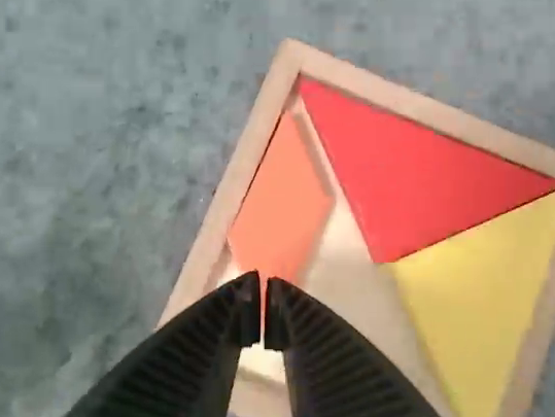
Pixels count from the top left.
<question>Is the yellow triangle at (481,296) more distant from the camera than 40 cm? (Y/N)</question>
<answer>N</answer>
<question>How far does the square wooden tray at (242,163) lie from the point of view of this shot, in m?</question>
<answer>~0.164 m</answer>
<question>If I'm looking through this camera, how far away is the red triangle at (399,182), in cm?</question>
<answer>~16.3 cm</answer>
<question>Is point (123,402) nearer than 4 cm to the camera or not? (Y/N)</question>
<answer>N</answer>
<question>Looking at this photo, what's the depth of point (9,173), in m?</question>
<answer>~0.166 m</answer>
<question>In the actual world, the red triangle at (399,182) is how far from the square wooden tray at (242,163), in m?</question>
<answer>~0.055 m</answer>
